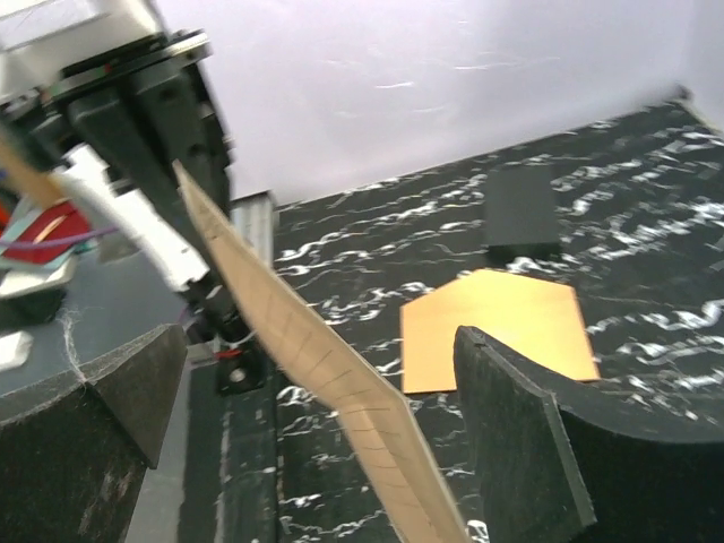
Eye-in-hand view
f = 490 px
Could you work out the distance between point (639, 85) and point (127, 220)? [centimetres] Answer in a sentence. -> The 3D distance between point (639, 85) and point (127, 220) comes to 84.0cm.
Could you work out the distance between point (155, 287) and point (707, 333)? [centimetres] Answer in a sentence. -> The 3D distance between point (155, 287) and point (707, 333) comes to 78.9cm.
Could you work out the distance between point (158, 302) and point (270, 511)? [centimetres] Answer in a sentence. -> The 3D distance between point (158, 302) and point (270, 511) comes to 41.1cm.
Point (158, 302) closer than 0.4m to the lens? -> no
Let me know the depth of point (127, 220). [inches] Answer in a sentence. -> The depth of point (127, 220) is 21.4in.
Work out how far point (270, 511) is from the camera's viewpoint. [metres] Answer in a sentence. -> Point (270, 511) sits 0.540m from the camera.
